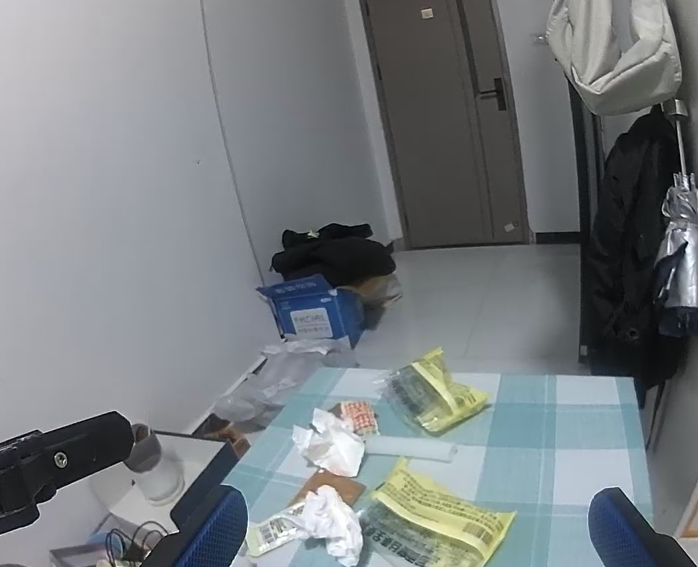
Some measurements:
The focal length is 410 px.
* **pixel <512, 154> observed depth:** 2.25 m.
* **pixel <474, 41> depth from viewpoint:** 2.09 m.
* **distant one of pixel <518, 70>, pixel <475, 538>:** Pixel <518, 70>.
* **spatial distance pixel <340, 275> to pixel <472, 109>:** 1.52 m.
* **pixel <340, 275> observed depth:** 1.43 m.
